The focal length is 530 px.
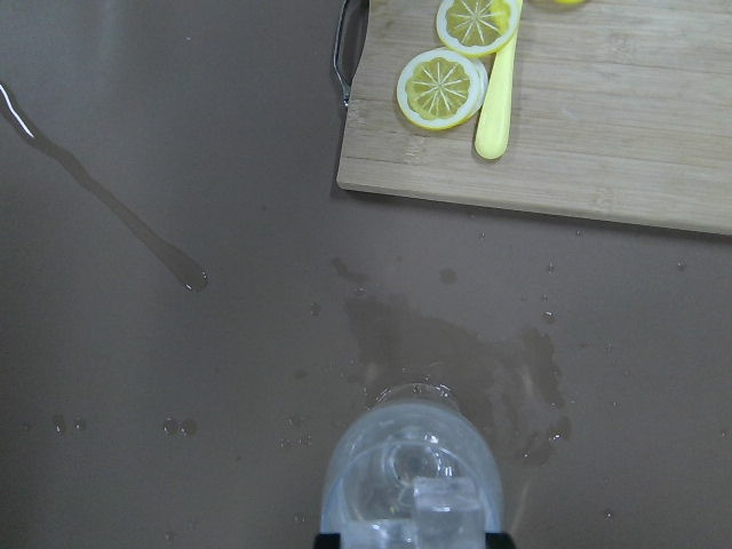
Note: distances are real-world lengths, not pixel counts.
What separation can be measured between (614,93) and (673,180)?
7.2 cm

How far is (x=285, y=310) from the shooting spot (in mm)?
396

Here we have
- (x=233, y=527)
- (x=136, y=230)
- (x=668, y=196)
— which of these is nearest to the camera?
(x=668, y=196)

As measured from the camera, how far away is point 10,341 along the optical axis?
0.418 m

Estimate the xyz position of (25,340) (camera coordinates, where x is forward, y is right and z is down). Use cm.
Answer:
(41.7, -27.0, 5.3)

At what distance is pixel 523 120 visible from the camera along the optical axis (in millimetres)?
374

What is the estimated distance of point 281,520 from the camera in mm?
379

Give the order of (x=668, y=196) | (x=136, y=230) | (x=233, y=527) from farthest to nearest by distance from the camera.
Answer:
(x=136, y=230), (x=233, y=527), (x=668, y=196)

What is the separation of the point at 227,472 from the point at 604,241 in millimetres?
319

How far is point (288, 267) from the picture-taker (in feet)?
1.309

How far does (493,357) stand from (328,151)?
0.196 m

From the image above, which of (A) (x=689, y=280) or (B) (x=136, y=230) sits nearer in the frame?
(A) (x=689, y=280)

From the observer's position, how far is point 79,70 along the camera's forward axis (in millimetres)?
438

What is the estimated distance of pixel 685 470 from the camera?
13.88 inches

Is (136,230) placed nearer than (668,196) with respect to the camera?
No

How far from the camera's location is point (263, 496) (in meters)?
0.382

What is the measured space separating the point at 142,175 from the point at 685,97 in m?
0.405

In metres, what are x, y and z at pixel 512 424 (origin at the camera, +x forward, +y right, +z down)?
(0.369, 0.101, 0.106)

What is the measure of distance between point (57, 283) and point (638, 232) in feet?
1.446

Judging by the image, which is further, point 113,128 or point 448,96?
point 113,128

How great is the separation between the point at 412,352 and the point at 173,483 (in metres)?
0.202

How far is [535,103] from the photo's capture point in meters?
0.374

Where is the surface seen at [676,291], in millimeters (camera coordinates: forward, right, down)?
(366, 214, 13)
